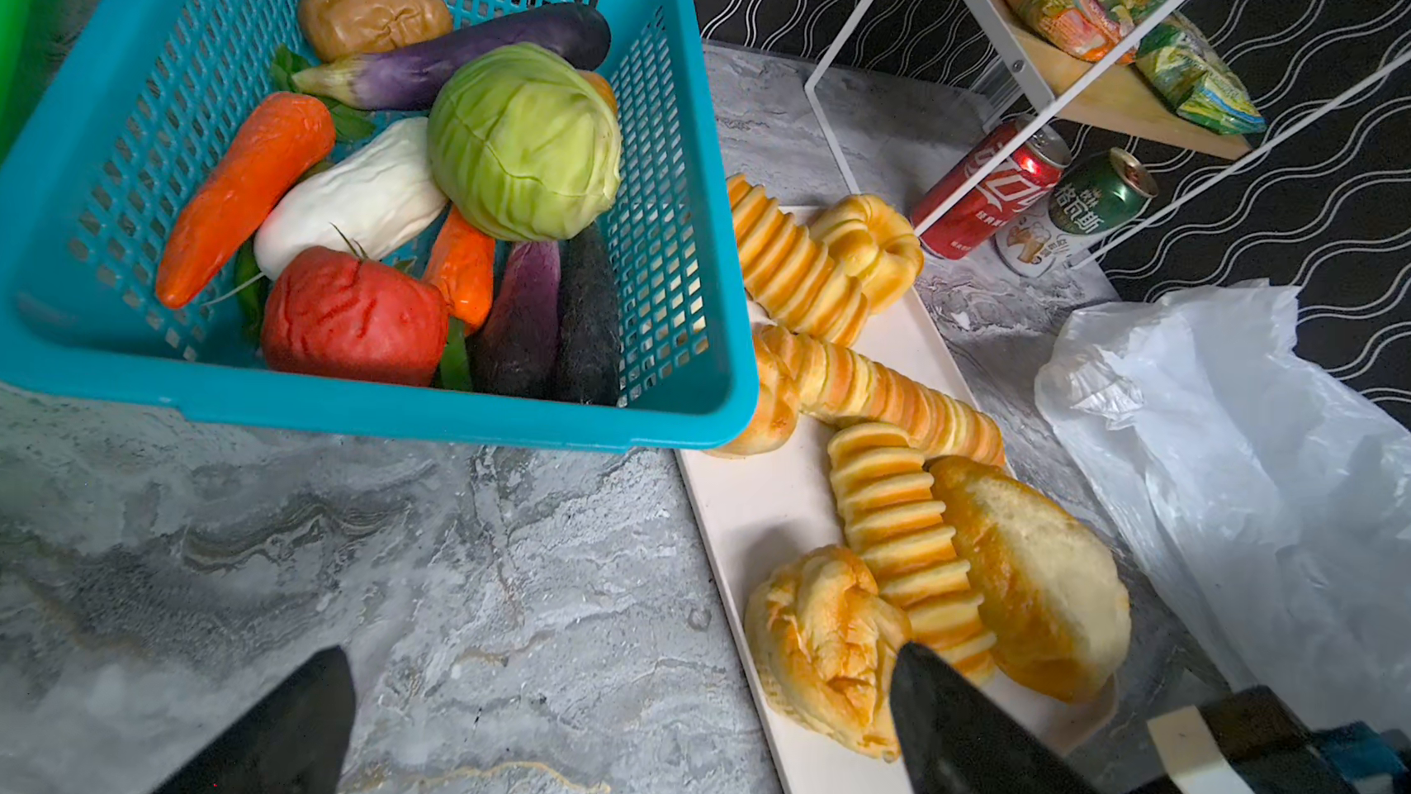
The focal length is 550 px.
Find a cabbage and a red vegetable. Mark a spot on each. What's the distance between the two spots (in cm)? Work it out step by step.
Cabbage: at (527, 141), depth: about 23.3 cm
Red vegetable: at (356, 324), depth: about 21.4 cm
Difference in the image plane: about 9.6 cm
Depth difference = 23.3 - 21.4 = 1.9 cm
Distance = sqrt(difference in the image plane^2 + depth difference^2) = sqrt(9.6^2 + 1.9^2) = 9.8 cm
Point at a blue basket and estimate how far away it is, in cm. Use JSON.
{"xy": [54, 314], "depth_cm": 16.5}
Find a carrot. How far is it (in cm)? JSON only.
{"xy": [285, 138], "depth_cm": 25.4}
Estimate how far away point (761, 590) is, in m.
0.29
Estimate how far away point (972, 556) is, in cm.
32.2
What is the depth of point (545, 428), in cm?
19.8
